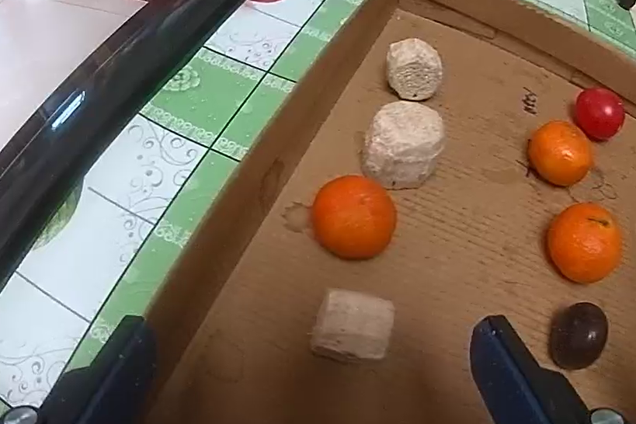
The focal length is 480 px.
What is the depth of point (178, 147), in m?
0.209
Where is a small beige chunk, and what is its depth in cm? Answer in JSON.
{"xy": [415, 70], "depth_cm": 22.6}
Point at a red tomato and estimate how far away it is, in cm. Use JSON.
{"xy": [599, 114], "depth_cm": 22.9}
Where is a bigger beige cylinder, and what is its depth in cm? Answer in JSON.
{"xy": [403, 145], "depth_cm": 18.4}
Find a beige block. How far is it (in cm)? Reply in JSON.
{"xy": [352, 326], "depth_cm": 14.7}
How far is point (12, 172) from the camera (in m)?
0.186
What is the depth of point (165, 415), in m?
0.144
